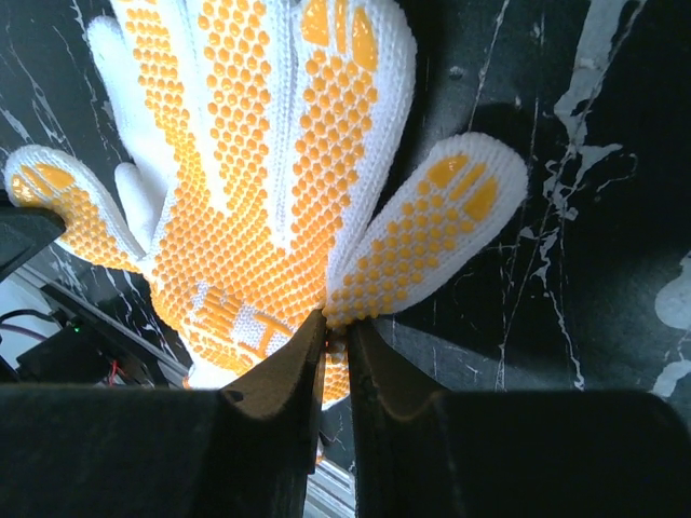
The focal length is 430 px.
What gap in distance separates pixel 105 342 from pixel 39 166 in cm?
28.3

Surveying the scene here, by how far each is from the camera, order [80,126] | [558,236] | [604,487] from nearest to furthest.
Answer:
[604,487] → [558,236] → [80,126]

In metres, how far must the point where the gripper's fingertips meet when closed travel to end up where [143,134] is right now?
0.103

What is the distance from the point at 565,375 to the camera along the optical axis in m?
0.118

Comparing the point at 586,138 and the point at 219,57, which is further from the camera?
the point at 219,57

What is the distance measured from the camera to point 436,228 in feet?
0.346

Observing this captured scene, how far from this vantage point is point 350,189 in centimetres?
11.3

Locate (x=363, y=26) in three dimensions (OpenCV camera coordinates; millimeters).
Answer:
(4, -50, 88)

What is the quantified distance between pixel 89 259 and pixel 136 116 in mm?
66

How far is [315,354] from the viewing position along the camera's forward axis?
0.104m

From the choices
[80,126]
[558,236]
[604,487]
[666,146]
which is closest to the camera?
[604,487]

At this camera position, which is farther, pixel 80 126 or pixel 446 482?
pixel 80 126

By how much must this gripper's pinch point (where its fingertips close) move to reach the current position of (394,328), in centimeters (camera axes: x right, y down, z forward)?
(2.0, 0.4, 0.2)

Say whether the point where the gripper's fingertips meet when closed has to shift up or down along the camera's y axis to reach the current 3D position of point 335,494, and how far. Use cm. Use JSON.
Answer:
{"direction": "down", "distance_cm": 13.5}

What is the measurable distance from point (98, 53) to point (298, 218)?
0.102 meters

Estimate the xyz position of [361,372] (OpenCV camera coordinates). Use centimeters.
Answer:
(0.3, 2.4, 9.4)

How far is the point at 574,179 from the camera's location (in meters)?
0.089

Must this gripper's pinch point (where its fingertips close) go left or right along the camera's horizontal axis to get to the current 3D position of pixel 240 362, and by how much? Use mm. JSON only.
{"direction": "left", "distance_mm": 44}

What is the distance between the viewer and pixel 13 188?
0.158 m

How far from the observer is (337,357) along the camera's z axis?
0.494 feet

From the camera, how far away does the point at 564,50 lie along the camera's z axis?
0.078 metres

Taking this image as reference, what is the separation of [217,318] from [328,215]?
8.5 cm

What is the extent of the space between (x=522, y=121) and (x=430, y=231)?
32 millimetres

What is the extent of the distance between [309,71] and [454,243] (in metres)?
0.055

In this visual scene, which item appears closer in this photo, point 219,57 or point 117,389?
point 117,389

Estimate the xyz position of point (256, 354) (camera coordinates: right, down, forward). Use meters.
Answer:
(-0.038, 0.038, 0.178)

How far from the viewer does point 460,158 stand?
0.094m
